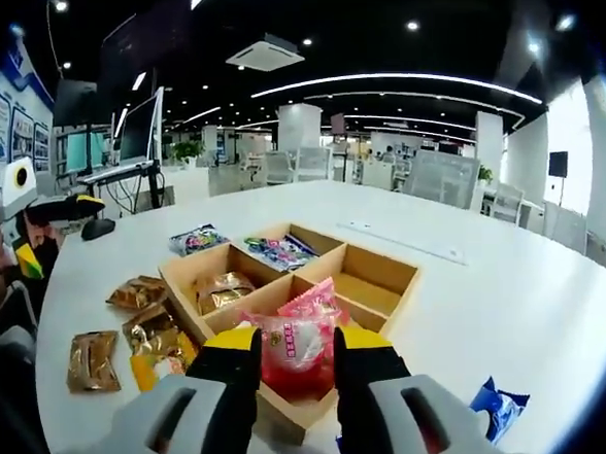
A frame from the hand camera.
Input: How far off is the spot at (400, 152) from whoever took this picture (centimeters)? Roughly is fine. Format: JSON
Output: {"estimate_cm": 507}
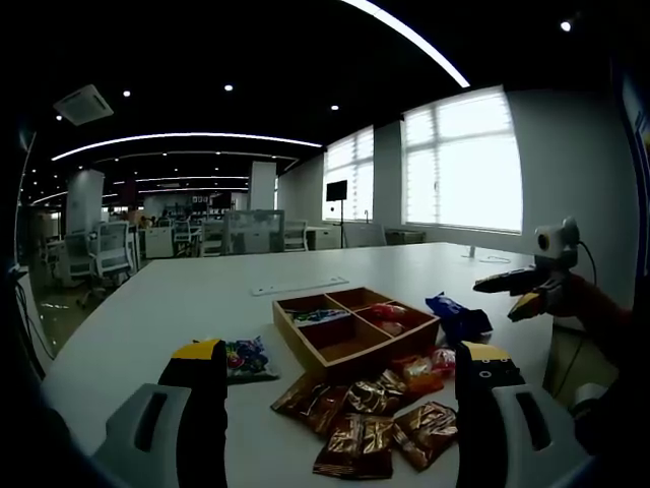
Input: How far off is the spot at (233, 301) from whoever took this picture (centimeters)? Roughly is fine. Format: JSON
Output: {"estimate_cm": 45}
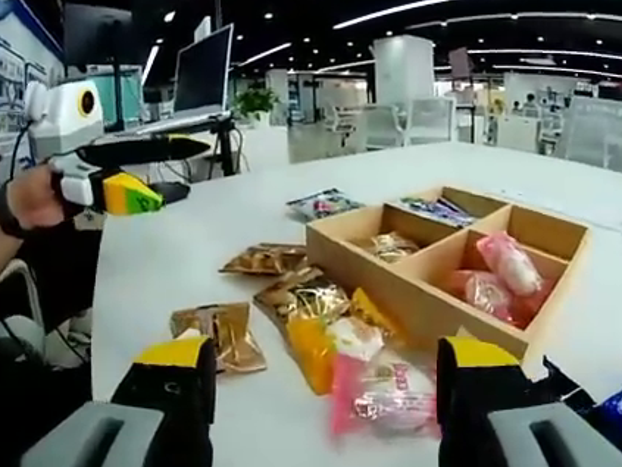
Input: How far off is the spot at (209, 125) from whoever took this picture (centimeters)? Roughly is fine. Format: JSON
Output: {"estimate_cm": 73}
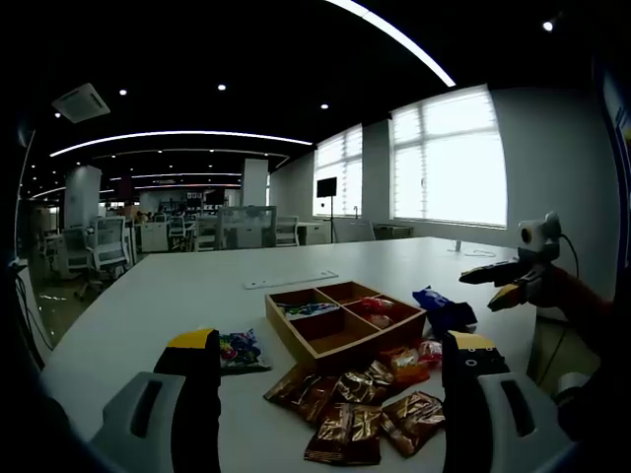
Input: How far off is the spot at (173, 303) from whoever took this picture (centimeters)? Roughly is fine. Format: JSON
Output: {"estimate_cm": 35}
